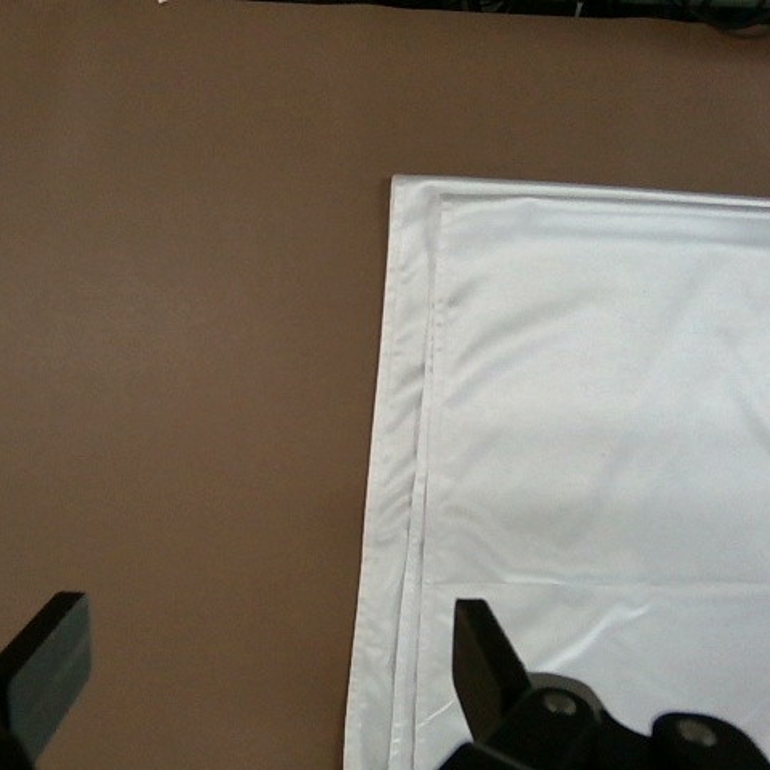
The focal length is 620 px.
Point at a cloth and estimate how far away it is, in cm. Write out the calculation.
Location: (597, 440)
Endpoints: (582, 188), (582, 679)
Span in the image = 679 - 188 = 491 px
True span: about 45.4 cm
Distance = focal length * true span / span in the image = 620 * 45.4 / 491 = 57.3 cm
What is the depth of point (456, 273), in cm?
56.5
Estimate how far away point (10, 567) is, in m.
0.575
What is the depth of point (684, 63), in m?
0.565
